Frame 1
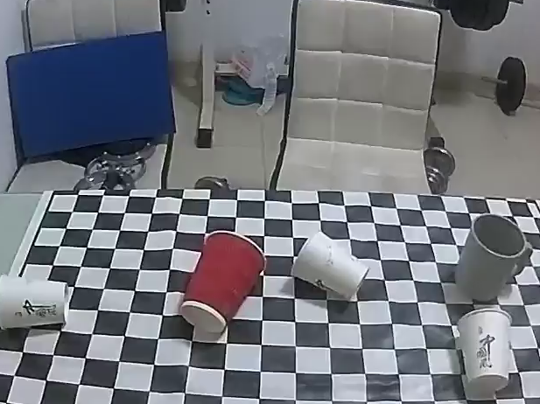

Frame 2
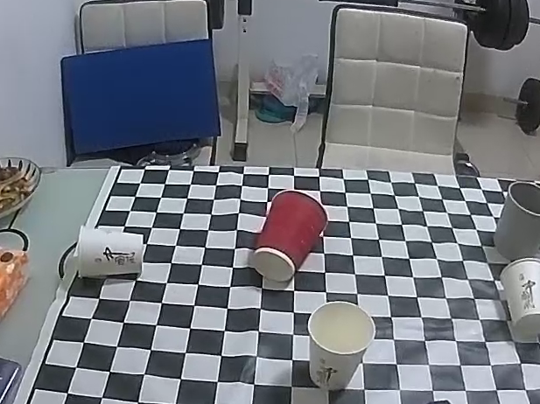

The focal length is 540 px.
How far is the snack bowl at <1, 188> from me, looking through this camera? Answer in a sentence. The snack bowl at <1, 188> lies at roughly 917 millimeters from the camera.
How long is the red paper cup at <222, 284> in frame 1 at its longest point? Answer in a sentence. The maximum extent of the red paper cup at <222, 284> in frame 1 is roughly 145 millimeters.
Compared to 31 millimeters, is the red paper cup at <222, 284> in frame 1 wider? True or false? True
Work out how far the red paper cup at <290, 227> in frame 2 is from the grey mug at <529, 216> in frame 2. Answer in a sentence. The direct distance between the red paper cup at <290, 227> in frame 2 and the grey mug at <529, 216> in frame 2 works out to 366 millimeters.
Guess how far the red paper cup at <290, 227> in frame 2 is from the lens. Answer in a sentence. The depth of the red paper cup at <290, 227> in frame 2 is 723 millimeters.
